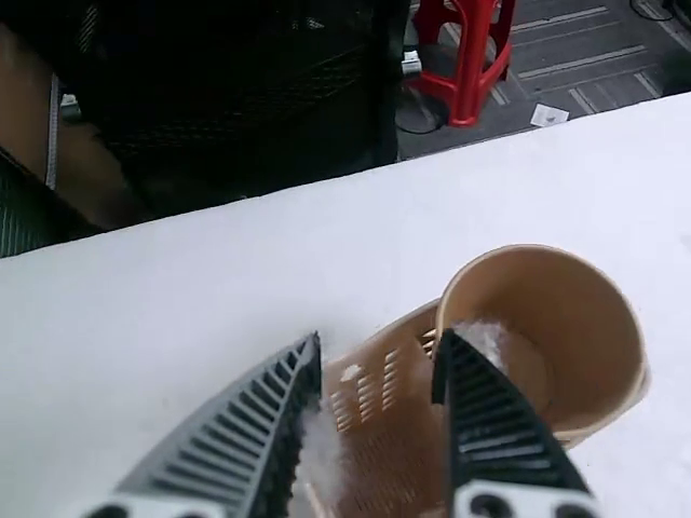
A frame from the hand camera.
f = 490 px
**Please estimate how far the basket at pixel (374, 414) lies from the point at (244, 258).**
About 6.9 inches

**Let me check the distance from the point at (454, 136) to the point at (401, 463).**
About 49.5 inches

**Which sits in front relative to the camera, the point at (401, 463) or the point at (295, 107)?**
The point at (401, 463)

